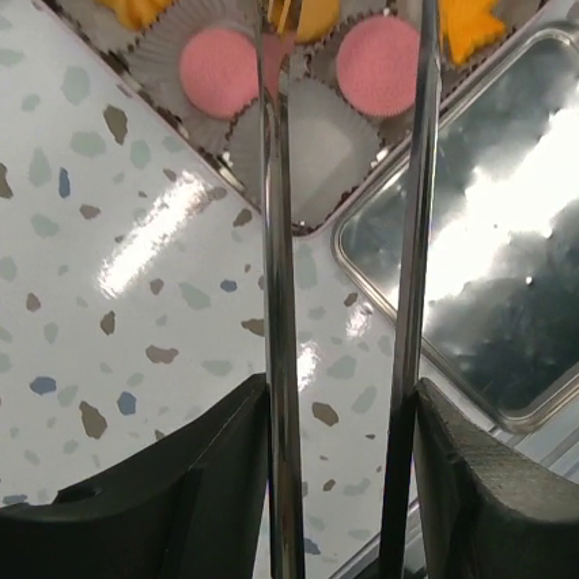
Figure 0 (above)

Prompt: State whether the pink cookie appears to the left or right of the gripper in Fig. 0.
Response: Right

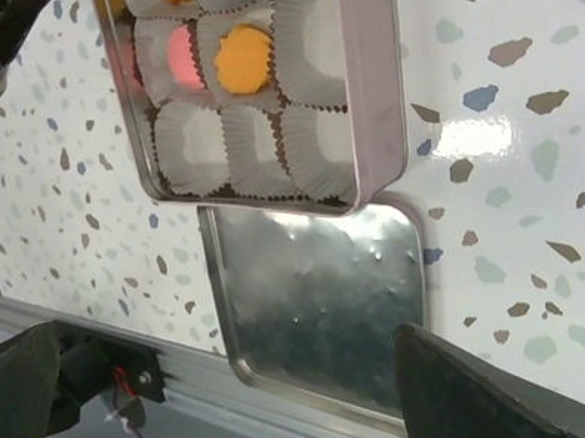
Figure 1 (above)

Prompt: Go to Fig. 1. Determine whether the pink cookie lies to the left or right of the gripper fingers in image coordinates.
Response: Left

